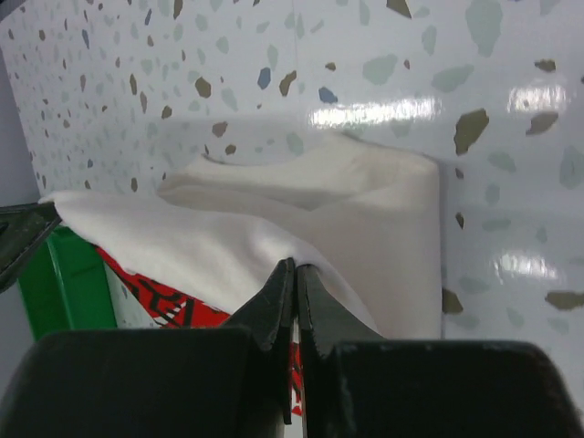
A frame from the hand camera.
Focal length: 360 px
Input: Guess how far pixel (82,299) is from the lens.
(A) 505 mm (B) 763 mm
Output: A
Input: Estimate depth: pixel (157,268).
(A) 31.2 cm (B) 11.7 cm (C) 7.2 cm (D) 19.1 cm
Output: D
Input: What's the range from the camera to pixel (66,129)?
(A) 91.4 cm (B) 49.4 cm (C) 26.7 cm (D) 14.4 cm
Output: B
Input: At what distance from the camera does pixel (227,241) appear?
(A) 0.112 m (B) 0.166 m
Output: B
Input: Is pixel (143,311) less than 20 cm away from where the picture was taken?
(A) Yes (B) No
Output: B
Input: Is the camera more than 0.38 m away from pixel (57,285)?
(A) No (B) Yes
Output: B
